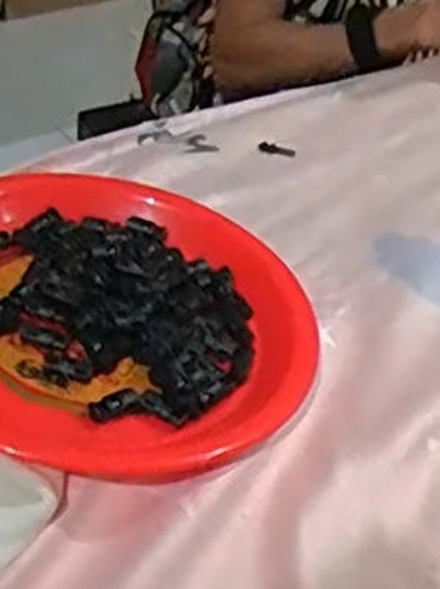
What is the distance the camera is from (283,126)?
718mm

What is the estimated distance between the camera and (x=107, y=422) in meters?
0.45

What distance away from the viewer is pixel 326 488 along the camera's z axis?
1.498 ft

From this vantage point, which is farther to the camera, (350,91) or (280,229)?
(350,91)

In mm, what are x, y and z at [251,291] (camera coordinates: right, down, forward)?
(19, -1, 560)

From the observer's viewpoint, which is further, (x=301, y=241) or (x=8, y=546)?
(x=301, y=241)

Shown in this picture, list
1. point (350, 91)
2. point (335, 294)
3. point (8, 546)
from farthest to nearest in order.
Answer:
point (350, 91) > point (335, 294) > point (8, 546)

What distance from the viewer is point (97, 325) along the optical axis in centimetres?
49.8

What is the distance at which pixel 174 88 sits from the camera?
112.4cm

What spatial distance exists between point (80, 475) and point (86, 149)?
0.31 metres

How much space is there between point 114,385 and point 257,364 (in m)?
0.09

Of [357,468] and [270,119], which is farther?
[270,119]

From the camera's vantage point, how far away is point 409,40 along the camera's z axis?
855 mm

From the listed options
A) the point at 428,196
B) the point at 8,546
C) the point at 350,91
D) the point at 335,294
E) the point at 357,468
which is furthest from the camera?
the point at 350,91

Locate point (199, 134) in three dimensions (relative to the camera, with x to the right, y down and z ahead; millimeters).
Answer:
(-17, -122, 691)

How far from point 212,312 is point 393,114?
0.31 meters

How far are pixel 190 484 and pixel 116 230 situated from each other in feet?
0.65

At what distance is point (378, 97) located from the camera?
0.78 metres

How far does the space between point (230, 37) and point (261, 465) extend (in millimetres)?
612

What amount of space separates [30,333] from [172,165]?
0.22 meters

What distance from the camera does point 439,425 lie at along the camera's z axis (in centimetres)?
49.9

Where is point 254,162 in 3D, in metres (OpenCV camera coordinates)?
(0.025, -0.098, 0.677)

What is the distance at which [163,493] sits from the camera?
44.4 cm
